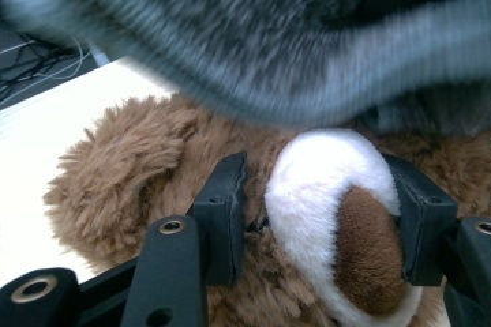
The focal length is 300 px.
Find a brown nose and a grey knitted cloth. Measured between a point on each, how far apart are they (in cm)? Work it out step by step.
Brown nose: pixel (367, 251), depth ≈ 7.5 cm
Grey knitted cloth: pixel (299, 61), depth ≈ 10.3 cm
Difference in the image plane ≈ 6.0 cm
Depth difference = 10.3 - 7.5 = 2.8 cm
Total distance = √(difference in the image plane² + depth difference²) = √(6.0² + 2.8²) = 6.6 cm
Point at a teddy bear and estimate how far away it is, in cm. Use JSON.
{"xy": [135, 177], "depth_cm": 8.8}
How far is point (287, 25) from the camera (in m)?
0.102
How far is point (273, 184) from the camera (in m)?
0.086
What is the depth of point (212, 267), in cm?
7.4
